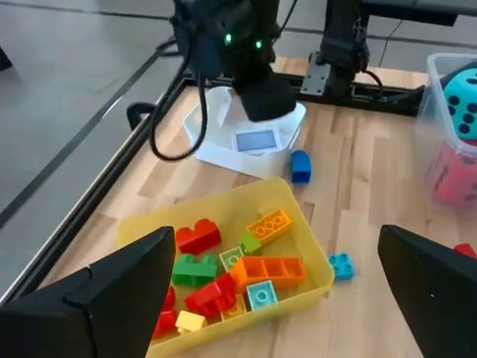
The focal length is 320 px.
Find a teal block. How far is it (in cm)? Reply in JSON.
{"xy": [261, 293], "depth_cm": 39.9}
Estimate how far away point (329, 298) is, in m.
0.438
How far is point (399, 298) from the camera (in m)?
0.095
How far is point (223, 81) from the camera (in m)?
0.784
